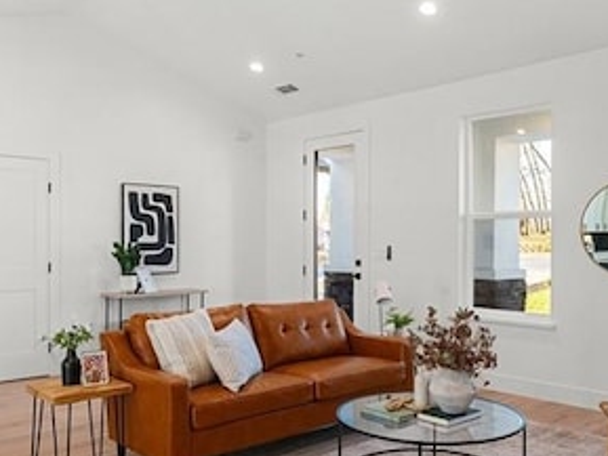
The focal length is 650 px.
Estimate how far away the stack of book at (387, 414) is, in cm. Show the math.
Edge pixels: (360, 409), (413, 420)
True size ≈ 27.2 cm
Size in pixels = √((413 - 360)² + (420 - 409)²) = 54 px
Distance from the camera = focal length × true size / size in pixels = 650 × 27.2 / 54 = 327.4 cm
